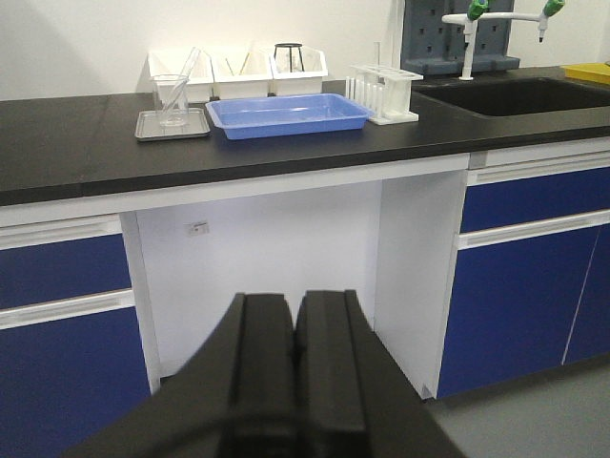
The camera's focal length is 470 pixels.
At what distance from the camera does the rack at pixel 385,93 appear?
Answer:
1017 millimetres
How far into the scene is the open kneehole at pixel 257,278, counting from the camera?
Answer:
1314 millimetres
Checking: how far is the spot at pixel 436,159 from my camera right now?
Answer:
895 millimetres
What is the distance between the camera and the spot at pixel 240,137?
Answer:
916 millimetres
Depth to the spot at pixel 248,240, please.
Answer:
1262 millimetres
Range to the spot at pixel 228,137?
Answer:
913 millimetres
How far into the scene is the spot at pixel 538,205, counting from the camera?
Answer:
1025 millimetres
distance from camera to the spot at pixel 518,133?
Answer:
927 millimetres
